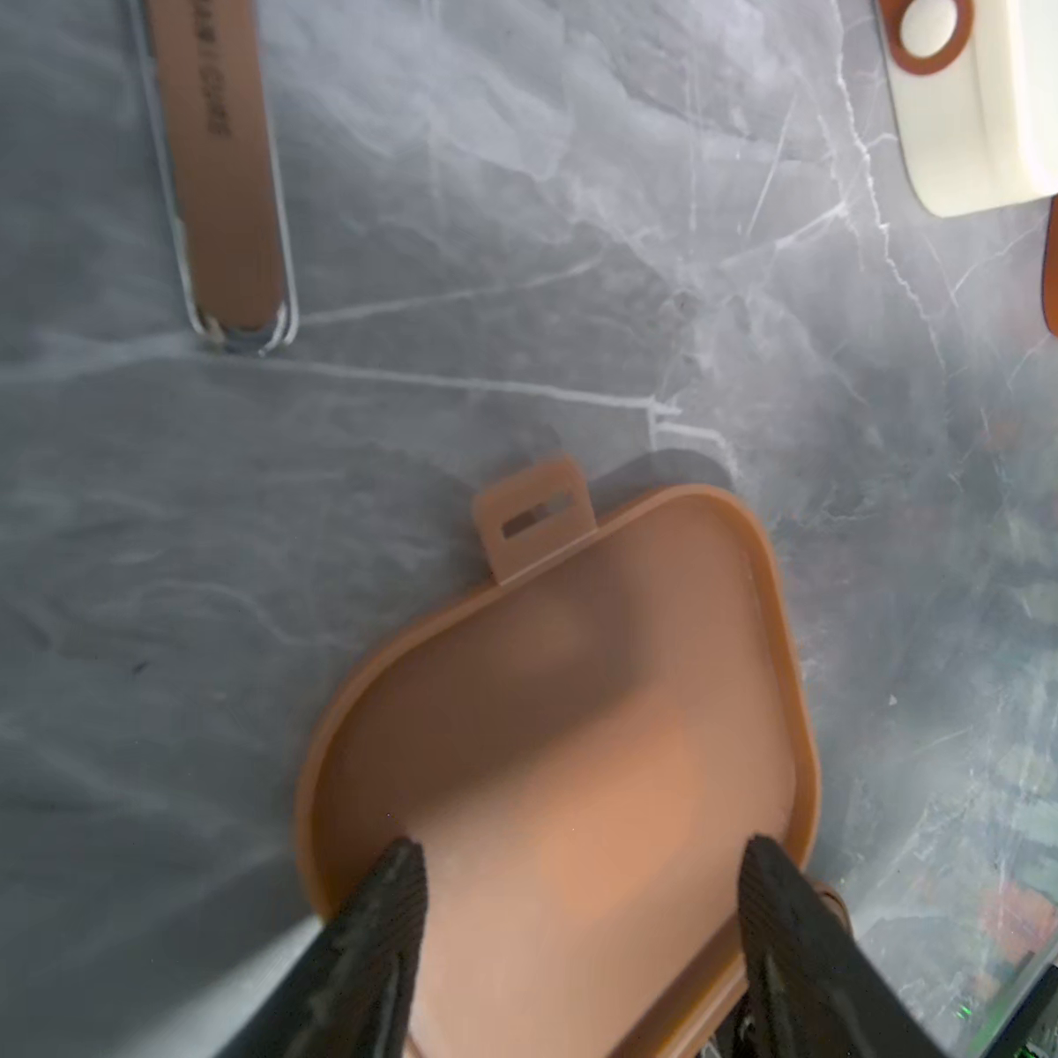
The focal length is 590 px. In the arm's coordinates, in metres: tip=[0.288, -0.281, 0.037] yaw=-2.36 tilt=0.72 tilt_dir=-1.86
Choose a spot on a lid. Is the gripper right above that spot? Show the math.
Lid: pixel (579, 697)
Spot straight below the gripper: (530, 809)
Error right in the image ~ 0.011 m
Error up in the image ~ 0.017 m
Image right, in the arm's axes = (cos(yaw), sin(yaw)) = (cos(-2.36), sin(-2.36)) = (-0.710, -0.704)
Image up, in the arm's axes = (-sin(yaw), cos(yaw)) = (0.704, -0.710)
Move = error right * image right + error up * image up = 0.011 * (-0.710, -0.704) + 0.017 * (0.704, -0.710) = (0.004, -0.020) m
Target = tip + move = (0.288, -0.281) + (0.004, -0.020) = (0.292, -0.301) m
Distance to move = sqrt(0.004**2 + (-0.020)**2) = 0.02040 m
Lined up (within 0.02 m)? 0.02040 >= 0.02, so no
